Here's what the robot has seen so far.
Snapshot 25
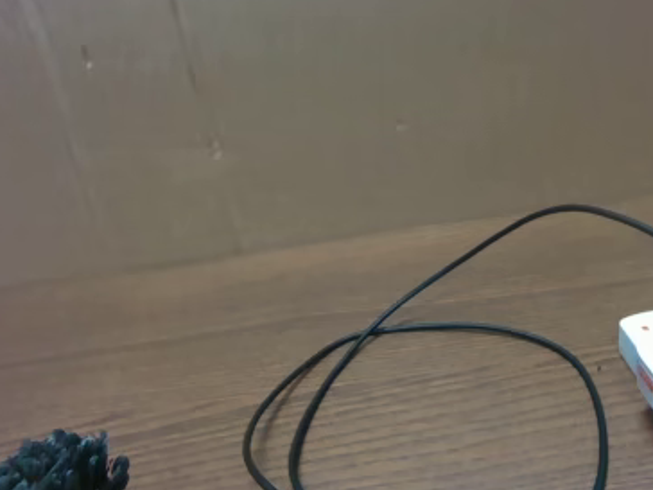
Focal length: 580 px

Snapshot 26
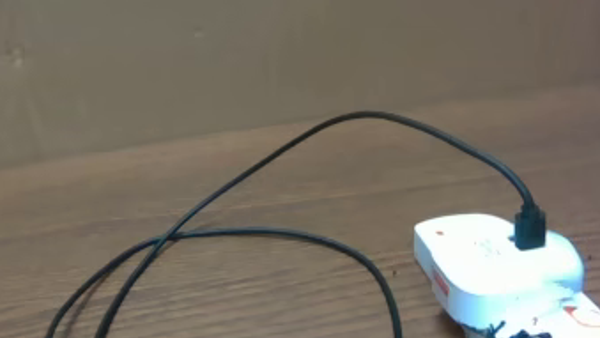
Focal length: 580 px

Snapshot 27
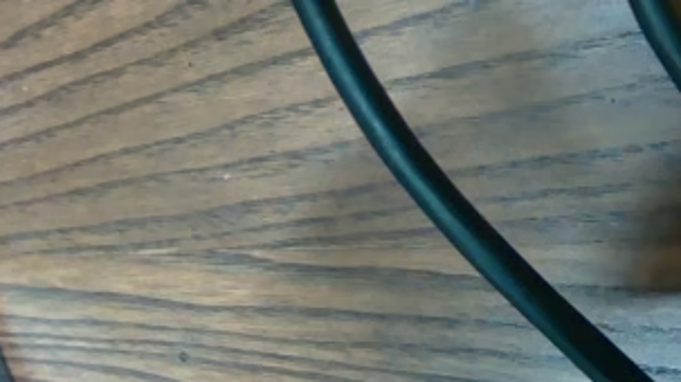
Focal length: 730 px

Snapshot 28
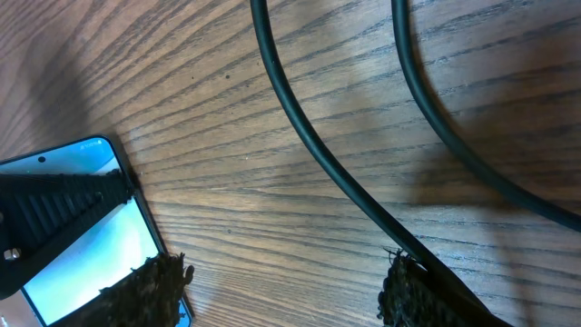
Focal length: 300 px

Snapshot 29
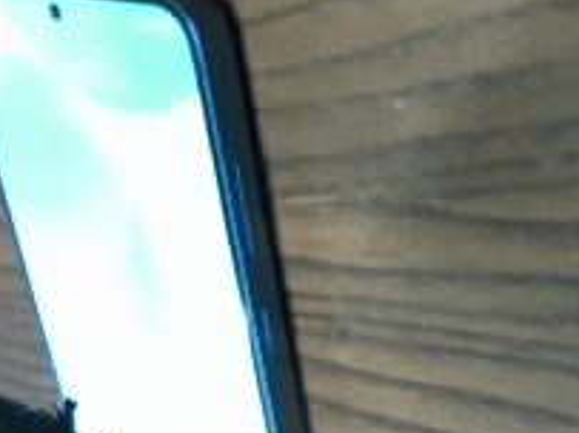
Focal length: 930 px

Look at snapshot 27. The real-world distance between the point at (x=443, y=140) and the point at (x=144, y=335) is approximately 0.096 metres.
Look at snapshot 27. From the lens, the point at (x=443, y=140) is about 0.122 metres away.
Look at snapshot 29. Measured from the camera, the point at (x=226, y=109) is 0.166 metres away.
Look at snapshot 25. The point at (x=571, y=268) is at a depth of 0.488 metres.
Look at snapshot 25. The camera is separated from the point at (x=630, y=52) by 0.535 metres.
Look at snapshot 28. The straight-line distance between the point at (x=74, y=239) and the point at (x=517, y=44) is 0.224 metres.
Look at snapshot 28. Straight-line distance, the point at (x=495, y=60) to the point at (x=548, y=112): 0.021 metres.
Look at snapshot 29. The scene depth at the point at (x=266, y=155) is 0.174 metres.
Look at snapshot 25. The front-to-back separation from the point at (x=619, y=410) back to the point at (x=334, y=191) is 0.295 metres.
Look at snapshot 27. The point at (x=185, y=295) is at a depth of 0.165 metres.
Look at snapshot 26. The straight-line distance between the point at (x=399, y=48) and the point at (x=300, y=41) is 0.105 metres.
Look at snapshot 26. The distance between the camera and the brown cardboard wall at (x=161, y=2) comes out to 0.561 metres.
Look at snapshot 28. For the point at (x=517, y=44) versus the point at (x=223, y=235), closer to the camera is the point at (x=517, y=44).
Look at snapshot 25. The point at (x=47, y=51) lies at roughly 0.597 metres from the camera.
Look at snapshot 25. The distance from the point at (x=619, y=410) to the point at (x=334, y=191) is 0.373 metres.
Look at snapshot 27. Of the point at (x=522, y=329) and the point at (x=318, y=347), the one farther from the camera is the point at (x=318, y=347).
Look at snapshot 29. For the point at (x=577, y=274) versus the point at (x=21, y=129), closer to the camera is the point at (x=577, y=274).
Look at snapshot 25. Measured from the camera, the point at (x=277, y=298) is 0.550 metres away.
